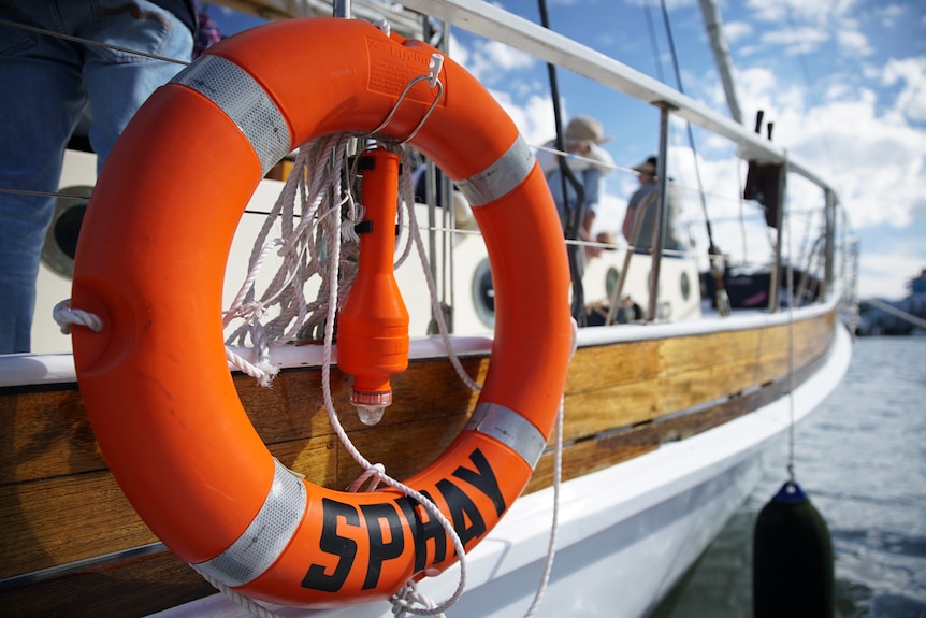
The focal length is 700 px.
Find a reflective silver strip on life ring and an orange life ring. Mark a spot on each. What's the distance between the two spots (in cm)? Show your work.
Reflective silver strip on life ring: at (262, 532), depth ~ 84.9 cm
Orange life ring: at (184, 341), depth ~ 81.2 cm
Gap in the image plane ~ 24.7 cm
Depth gap = 84.9 - 81.2 = 3.7 cm
Distance = sqrt(gap in the image plane**2 + depth gap**2) = sqrt(24.7**2 + 3.7**2) = 25.0 cm
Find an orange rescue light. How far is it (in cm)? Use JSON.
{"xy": [374, 297], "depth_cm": 98.9}
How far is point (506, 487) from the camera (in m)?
1.073
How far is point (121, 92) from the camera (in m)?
1.143
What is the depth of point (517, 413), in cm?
111.6
